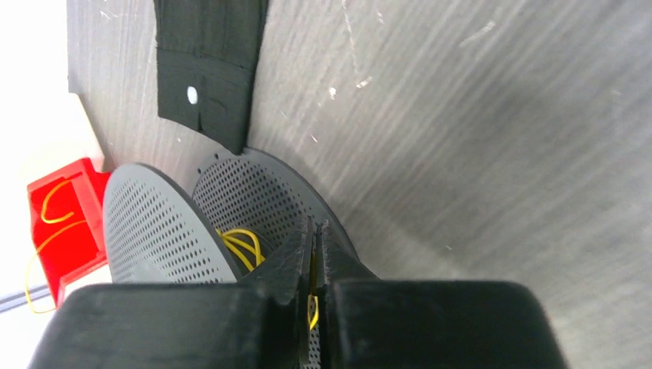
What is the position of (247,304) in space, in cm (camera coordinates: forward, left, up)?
(4.2, 0.9, -1.5)

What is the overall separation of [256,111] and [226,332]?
17.3 centimetres

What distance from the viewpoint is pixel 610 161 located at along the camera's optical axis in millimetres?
97

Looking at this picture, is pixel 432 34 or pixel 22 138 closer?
pixel 432 34

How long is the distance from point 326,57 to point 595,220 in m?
0.122

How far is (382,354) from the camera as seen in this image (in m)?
0.034

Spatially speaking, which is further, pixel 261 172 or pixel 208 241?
pixel 261 172

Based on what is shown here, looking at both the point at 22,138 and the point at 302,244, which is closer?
the point at 302,244

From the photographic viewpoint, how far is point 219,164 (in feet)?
0.748

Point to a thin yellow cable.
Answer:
(244, 244)

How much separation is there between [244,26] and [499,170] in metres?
0.149

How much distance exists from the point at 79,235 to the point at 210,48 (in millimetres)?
407

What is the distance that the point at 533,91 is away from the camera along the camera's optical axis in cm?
10.5

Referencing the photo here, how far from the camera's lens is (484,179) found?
0.398ft

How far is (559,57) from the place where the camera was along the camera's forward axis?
99 mm

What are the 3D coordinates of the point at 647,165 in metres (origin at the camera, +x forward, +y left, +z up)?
(0.092, -0.091, 0.006)

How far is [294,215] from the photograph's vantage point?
182 millimetres

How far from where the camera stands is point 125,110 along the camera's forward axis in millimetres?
332
